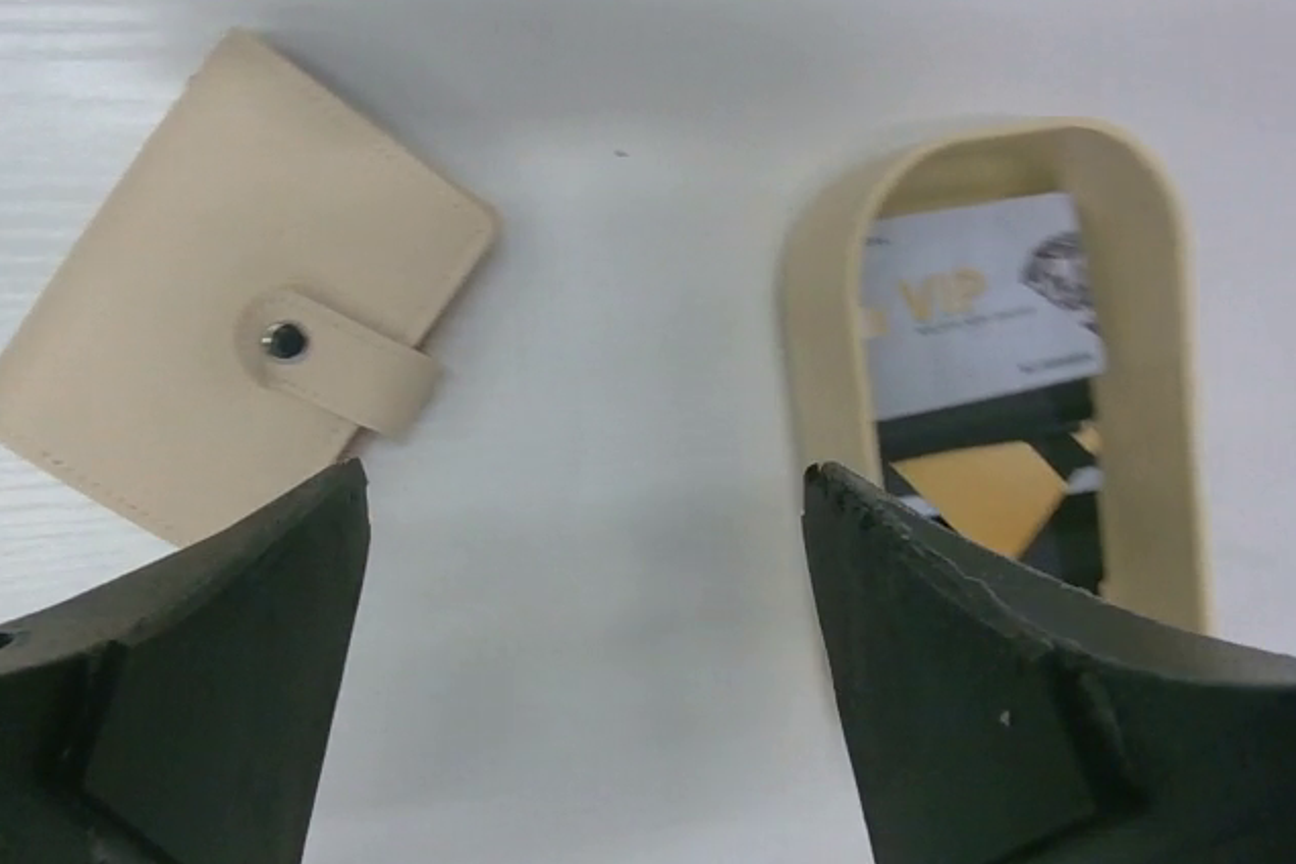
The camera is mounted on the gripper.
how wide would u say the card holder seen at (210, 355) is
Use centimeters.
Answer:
Approximately 8.3cm
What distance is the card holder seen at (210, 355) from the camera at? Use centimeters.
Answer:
Approximately 19.4cm
